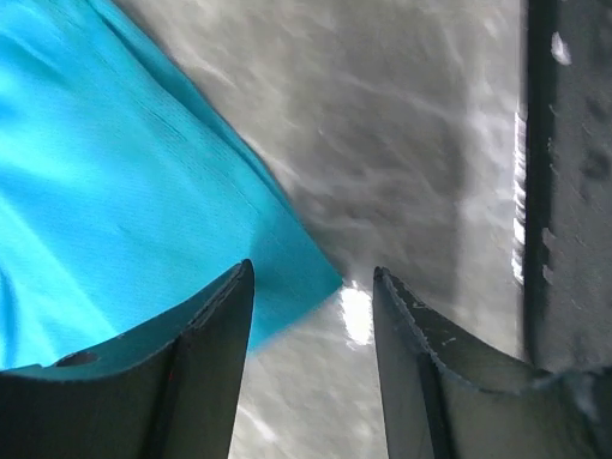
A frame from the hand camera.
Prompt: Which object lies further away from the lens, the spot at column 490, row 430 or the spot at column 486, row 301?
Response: spot at column 486, row 301

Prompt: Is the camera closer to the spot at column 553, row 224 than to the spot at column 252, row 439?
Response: yes

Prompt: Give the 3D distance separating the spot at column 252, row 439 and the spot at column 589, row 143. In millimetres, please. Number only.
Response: 161

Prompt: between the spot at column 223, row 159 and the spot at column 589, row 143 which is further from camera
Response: spot at column 223, row 159

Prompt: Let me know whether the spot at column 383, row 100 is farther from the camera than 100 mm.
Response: yes

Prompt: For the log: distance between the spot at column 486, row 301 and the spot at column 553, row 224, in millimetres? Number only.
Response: 31

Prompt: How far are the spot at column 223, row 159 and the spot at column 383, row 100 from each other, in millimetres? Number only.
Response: 53

